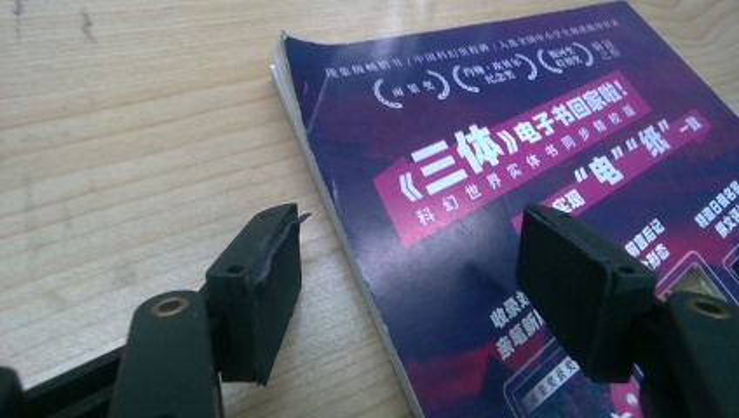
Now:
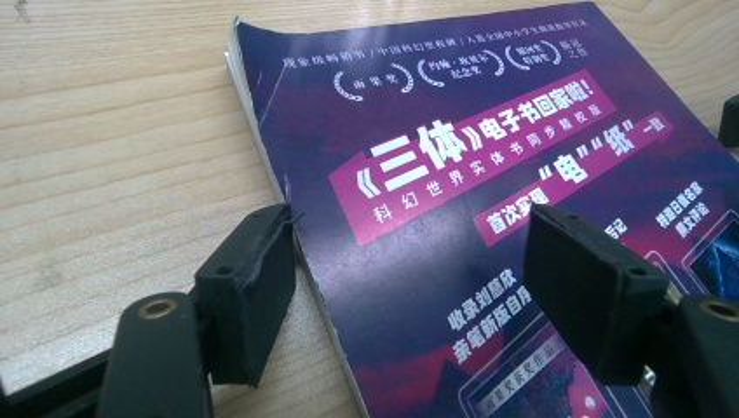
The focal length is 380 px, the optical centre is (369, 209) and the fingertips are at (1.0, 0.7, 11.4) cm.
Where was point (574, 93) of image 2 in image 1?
[607, 94]
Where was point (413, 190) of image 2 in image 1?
[454, 194]
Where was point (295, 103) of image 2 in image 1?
[339, 111]
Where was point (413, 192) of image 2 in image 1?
[454, 195]
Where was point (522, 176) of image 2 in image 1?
[558, 178]
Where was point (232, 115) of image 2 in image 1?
[278, 124]
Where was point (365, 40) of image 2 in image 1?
[401, 49]
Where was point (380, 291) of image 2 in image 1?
[426, 290]
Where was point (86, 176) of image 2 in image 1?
[151, 184]
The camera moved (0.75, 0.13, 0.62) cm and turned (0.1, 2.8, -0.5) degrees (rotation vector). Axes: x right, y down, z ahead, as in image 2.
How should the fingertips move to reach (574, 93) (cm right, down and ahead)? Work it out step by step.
Same point in image 1: (607, 94)
Lens distortion: small
Corrected for the turn = (607, 94) rotated by (-0.1, -2.8, 0.5) degrees = (583, 100)
Parallax in x = 583 - 574 = 9 px, too small to triangulate
Depth by eye ≈ 15.6 cm
Right of the camera = (x - centre x) * depth / focal length = (574 - 369) * 15.6 / 380 = 8.4 cm
Down from the camera = (y - centre y) * depth / focal length = (93 - 209) * 15.6 / 380 = -4.8 cm
From the fingertips = (right, down, depth) - fingertips = (8.4, -4.8, 15.6) - (1.0, 0.7, 11.4) = (7.4, -5.5, 4.2) cm
Is that point where the fingertips would close? no
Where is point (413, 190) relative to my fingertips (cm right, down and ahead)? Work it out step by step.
Same point in image 1: (454, 194)
Lens distortion: small
Corrected for the turn = (454, 194) rotated by (-0.1, -2.8, 0.5) degrees = (435, 195)
Parallax in x = 435 - 413 = 22 px
Pixels from centre = 435 - 369 = 66 px
Depth = (focal length * move right - pixels from centre * move ahead) / parallax = (380 * 0.75 - 66 * 0.62) / 22 = (285 - 40.92) / 22 = 244.08 / 22 = 11.1 cm
Right of the camera = (x - centre x) * depth / focal length = (413 - 369) * 11.1 / 380 = 1.3 cm
Down from the camera = (y - centre y) * depth / focal length = (190 - 209) * 11.1 / 380 = -0.6 cm
From the fingertips = (right, down, depth) - fingertips = (1.3, -0.6, 11.1) - (1.0, 0.7, 11.4) = (0.3, -1.3, -0.3) cm
Is that point where the fingertips would close? maybe
